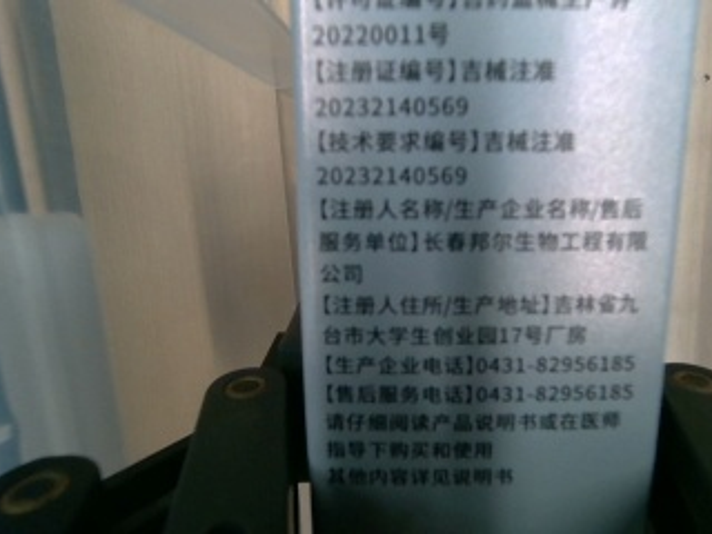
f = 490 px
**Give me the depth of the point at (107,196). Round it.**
15 centimetres

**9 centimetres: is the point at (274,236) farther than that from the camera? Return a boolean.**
true

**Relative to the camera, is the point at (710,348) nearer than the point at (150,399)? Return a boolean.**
true

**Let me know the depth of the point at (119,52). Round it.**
14 centimetres

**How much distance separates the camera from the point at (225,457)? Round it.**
6 centimetres

